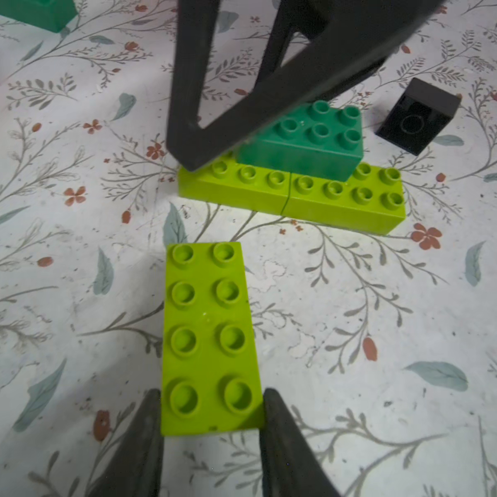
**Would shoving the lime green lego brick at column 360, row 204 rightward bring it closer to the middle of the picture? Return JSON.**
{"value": "no"}

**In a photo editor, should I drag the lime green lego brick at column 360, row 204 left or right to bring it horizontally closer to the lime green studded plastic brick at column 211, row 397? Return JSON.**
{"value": "left"}

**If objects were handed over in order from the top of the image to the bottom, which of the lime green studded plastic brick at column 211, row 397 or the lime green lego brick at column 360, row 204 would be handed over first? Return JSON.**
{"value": "the lime green lego brick"}

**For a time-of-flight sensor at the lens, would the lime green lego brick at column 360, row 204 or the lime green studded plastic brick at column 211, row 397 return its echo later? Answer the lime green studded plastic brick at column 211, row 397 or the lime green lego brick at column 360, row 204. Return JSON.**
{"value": "the lime green lego brick"}

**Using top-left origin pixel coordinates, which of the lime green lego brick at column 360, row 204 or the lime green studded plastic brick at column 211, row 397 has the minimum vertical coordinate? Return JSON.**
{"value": "the lime green lego brick"}

